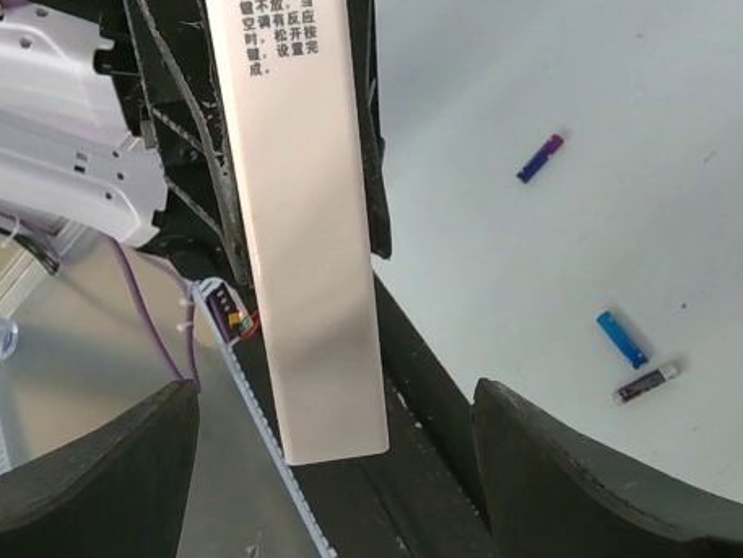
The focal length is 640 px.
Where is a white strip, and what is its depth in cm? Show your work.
Location: (278, 46)
Edge pixels: (241, 196), (362, 178)
Apparent size = √((362 − 241)² + (196 − 178)²) = 122 px
Real size ≈ 2.7 cm
Distance = focal length × real size ÷ apparent size = 640 × 2.7 ÷ 122 = 14.2 cm
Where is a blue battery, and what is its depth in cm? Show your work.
Location: (608, 322)
Edge pixels: (601, 314), (643, 365)
Apparent size = √((643 − 601)² + (365 − 314)²) = 66 px
Real size ≈ 4.4 cm
Distance = focal length × real size ÷ apparent size = 640 × 4.4 ÷ 66 = 42.7 cm
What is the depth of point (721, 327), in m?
0.398
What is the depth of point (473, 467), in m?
0.465
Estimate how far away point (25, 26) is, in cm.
30.5
